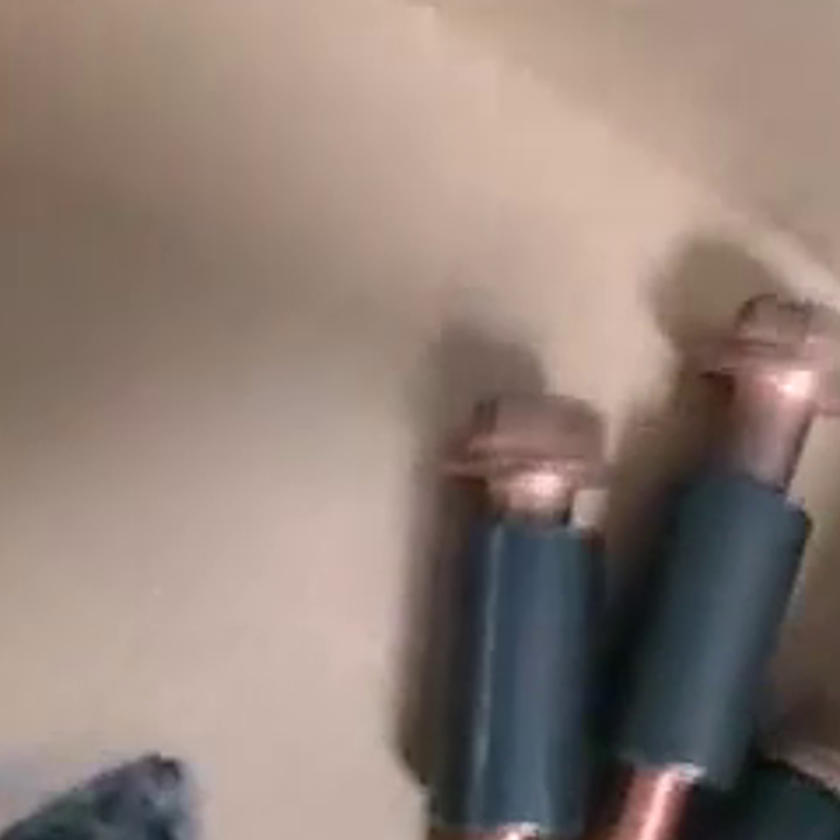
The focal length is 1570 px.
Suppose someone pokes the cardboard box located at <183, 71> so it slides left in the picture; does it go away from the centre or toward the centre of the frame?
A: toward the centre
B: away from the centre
B

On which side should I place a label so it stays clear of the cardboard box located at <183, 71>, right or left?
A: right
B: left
A

